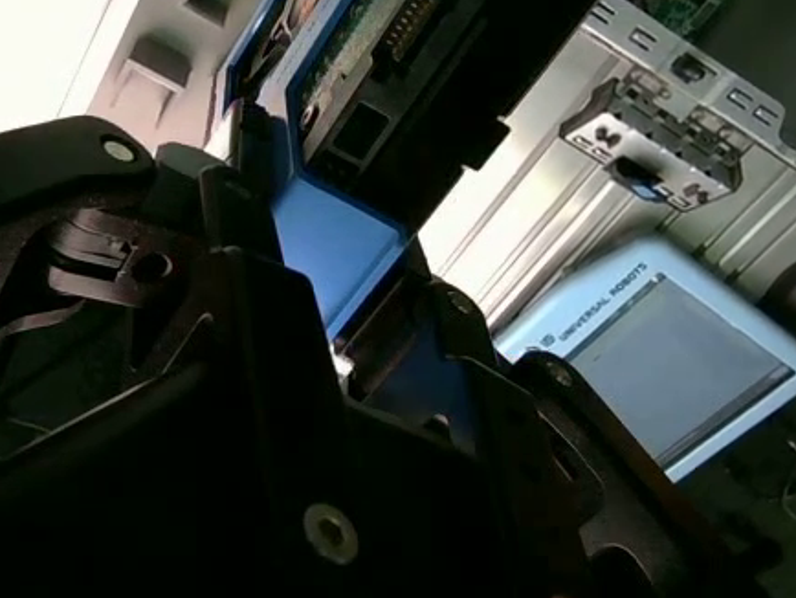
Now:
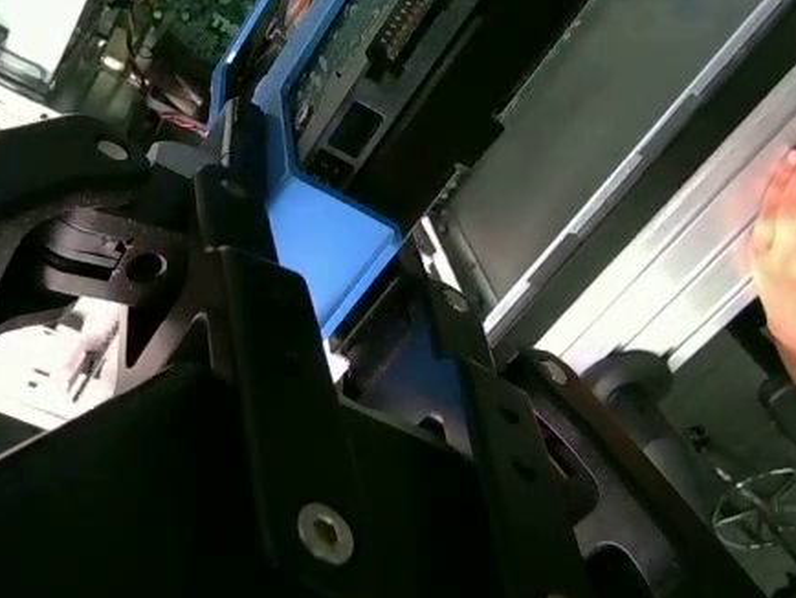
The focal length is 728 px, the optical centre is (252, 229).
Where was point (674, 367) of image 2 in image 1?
out of view
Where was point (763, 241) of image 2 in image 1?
out of view
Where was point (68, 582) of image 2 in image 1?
on the gripper
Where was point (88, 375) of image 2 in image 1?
hidden
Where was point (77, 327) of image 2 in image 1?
hidden
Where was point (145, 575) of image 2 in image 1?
on the gripper
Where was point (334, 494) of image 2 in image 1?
on the gripper
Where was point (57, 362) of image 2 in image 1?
hidden
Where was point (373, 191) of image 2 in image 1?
moved
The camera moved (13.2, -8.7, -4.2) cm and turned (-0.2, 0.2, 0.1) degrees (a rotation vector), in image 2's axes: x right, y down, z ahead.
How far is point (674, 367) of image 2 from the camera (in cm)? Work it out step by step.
Same point in image 1: out of view, so can't triangulate
Estimated depth ≈ 58.8 cm
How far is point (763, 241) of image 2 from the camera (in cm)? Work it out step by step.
Same point in image 1: out of view, so can't triangulate
Estimated depth ≈ 50.9 cm
